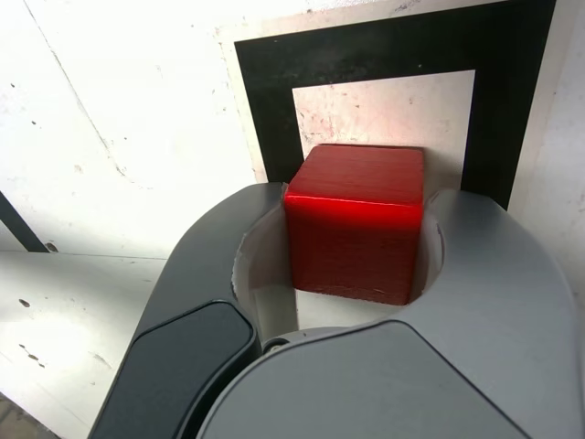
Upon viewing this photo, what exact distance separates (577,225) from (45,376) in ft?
1.66

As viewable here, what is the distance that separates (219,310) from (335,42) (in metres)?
0.09

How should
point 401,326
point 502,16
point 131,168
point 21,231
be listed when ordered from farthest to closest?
point 21,231 → point 131,168 → point 502,16 → point 401,326

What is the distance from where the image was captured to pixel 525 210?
14.0 centimetres

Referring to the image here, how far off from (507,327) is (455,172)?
0.09 meters

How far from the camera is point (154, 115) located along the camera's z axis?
152 millimetres

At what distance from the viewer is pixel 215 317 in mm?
70

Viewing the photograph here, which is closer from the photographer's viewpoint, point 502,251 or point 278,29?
point 502,251

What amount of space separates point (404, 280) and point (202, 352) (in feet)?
0.23

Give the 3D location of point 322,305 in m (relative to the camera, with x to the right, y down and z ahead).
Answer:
(0.018, 0.048, 0.202)

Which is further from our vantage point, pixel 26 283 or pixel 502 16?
pixel 26 283

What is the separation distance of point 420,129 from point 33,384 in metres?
0.53

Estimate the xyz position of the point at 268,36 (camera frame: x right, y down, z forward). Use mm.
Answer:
(-7, -63, 121)

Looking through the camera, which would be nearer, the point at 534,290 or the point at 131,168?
the point at 534,290

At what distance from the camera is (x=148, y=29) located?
12.9 centimetres

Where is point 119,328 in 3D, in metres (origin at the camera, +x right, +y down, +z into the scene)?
(-0.138, 0.088, 0.286)

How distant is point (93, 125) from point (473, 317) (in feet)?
0.56

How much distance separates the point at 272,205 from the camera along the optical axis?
104 mm

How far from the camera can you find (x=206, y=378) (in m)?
0.06

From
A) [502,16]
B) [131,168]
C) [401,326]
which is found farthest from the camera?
[131,168]

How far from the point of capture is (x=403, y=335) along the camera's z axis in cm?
6.0

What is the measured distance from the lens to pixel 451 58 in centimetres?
11.3

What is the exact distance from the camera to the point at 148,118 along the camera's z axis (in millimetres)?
154
